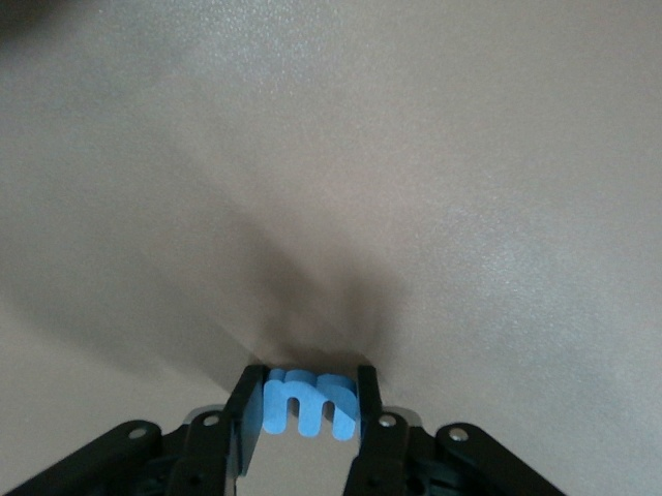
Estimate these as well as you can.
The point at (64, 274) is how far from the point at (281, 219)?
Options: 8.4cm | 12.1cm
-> 8.4cm
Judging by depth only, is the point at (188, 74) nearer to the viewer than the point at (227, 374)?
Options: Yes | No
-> Yes
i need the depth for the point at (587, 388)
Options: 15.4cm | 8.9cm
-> 15.4cm
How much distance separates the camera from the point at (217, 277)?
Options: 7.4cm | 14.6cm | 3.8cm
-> 14.6cm
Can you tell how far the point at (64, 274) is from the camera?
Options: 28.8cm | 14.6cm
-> 14.6cm
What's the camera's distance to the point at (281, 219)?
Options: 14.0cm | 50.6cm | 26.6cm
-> 14.0cm
